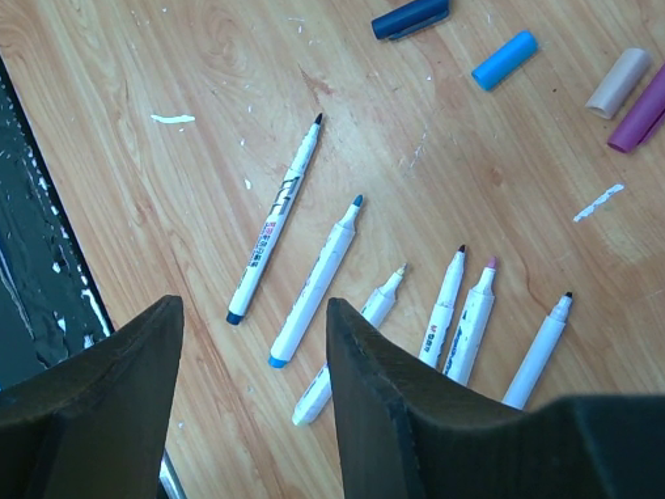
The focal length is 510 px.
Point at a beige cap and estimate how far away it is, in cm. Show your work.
Location: (619, 83)
Edge pixels: (607, 72), (633, 90)
Apparent size = √((633 - 607)² + (90 - 72)²) = 32 px
Real size ≈ 1.4 cm
Distance from the camera = focal length × real size / apparent size = 510 × 1.4 / 32 = 22.3 cm
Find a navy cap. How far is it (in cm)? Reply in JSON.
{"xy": [410, 15], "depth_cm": 26.7}
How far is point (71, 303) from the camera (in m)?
0.372
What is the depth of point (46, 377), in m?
0.088
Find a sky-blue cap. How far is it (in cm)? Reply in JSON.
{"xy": [505, 59], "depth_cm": 25.0}
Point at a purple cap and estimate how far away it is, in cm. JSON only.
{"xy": [648, 114], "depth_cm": 22.7}
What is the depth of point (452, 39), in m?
0.269
